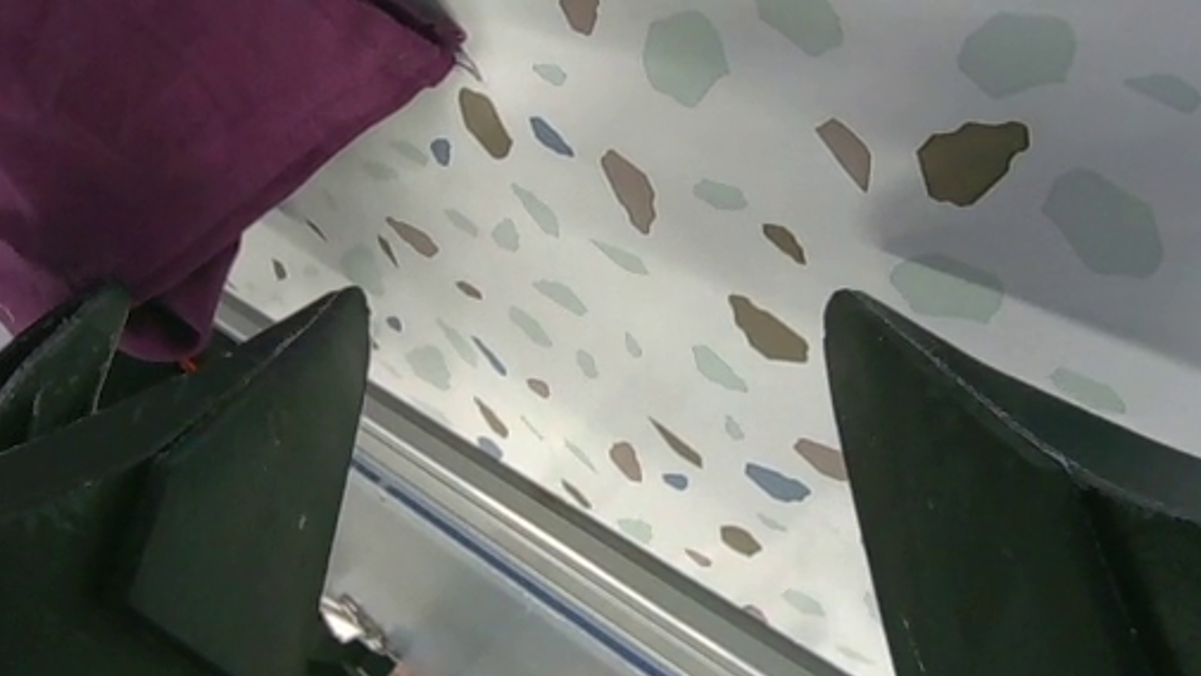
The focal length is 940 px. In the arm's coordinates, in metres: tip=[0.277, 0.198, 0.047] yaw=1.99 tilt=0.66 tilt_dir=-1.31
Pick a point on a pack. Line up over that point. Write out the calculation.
Pack: pixel (86, 46)
Where the gripper would land: (729, 176)
Gap right in the image ≈ -0.129 m
Gap up in the image ≈ 0.003 m
Image right, in the arm's axes = (cos(yaw), sin(yaw)) = (cos(1.99), sin(1.99)) = (-0.407, 0.913)
Image up, in the arm's axes = (-sin(yaw), cos(yaw)) = (-0.913, -0.407)
Move = gap right × image right + gap up × image up = -0.129 × (-0.407, 0.913) + 0.003 × (-0.913, -0.407) = (0.050, -0.119) m
New position = tip + move = (0.277, 0.198) + (0.050, -0.119) = (0.327, 0.079) m
Distance to move = √(0.050² + (-0.119)²) = 0.129 m
Lined up before the move (within 0.02 m)? 0.129 ≥ 0.02, so no
